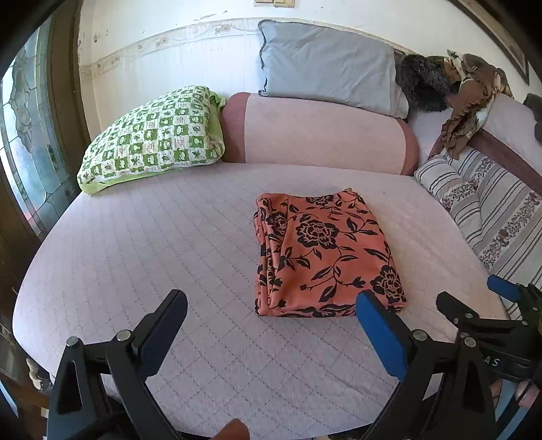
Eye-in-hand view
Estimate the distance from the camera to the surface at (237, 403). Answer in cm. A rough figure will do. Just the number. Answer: 18
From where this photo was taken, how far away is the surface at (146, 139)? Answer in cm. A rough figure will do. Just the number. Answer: 50
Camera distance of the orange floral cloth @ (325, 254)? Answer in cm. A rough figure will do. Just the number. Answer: 32
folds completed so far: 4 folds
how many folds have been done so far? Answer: 4 folds have been done so far.
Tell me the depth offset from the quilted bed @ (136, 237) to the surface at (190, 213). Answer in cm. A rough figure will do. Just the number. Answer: 7
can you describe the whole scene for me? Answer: a pale pink quilted surface fills most of the view, with a folded piece of fabric lying near the middle. pillows and cushions line the back and sides, with some dark and brown fabric piled at the upper right. black gripper jaws reach in from the bottom, and another gripper shows at the right edge.
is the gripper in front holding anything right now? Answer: no, its black jaws are open and empty.
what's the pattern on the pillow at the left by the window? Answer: green and white patchwork-like print
